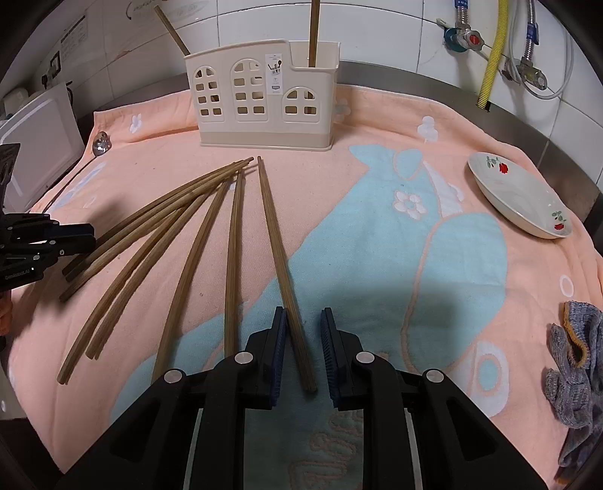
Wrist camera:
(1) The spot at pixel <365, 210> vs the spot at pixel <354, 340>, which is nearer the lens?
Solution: the spot at pixel <354, 340>
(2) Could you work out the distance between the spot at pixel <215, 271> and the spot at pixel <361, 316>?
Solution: 0.100 meters
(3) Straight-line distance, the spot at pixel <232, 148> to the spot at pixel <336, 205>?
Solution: 0.177 meters
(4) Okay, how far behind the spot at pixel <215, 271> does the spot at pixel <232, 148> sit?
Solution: 0.126 meters
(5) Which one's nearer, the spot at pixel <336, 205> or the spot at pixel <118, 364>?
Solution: the spot at pixel <118, 364>
